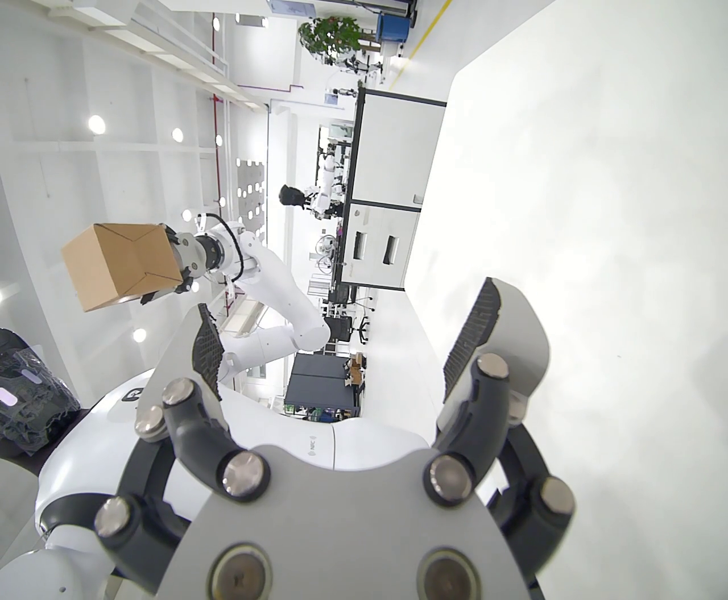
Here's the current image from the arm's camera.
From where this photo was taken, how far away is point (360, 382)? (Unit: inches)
205.8
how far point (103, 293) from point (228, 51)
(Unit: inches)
322.3
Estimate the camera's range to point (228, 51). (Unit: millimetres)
5848
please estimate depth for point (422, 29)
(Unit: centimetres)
302.7
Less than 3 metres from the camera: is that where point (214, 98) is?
No
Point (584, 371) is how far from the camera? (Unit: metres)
0.240
